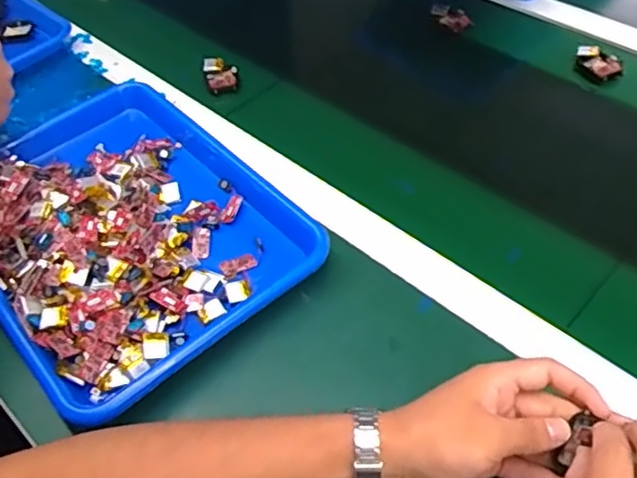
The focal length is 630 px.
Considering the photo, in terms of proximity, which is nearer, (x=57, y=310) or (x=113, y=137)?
(x=57, y=310)

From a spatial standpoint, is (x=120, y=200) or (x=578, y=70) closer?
(x=120, y=200)

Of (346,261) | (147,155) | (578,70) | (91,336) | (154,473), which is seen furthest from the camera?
(578,70)

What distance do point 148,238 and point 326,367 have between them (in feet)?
0.60

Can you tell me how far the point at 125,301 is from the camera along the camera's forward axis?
50.2cm

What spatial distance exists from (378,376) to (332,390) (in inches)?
1.48

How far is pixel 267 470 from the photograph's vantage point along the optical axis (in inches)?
15.02

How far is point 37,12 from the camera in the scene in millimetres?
832

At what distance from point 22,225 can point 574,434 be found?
0.46 m

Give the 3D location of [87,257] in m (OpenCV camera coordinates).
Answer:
(-0.194, 0.015, 0.520)

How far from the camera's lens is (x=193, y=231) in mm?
554

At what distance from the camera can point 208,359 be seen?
478mm

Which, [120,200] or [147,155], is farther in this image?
[147,155]

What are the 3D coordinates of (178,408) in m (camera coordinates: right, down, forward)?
(-0.101, 0.122, 0.451)

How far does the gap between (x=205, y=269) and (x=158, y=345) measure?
0.08 m

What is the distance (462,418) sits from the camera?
1.261ft

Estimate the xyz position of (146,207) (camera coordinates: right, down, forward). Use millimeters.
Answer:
(-154, -28, 558)

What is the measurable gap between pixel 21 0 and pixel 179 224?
1.634 feet

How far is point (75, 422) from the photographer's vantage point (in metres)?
0.44

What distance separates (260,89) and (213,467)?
454 mm

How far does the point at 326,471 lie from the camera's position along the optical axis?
38.4cm

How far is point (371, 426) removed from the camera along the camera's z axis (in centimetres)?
39.2

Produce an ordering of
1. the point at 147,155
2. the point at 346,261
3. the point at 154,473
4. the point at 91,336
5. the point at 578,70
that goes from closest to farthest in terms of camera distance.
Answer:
the point at 154,473, the point at 91,336, the point at 346,261, the point at 147,155, the point at 578,70
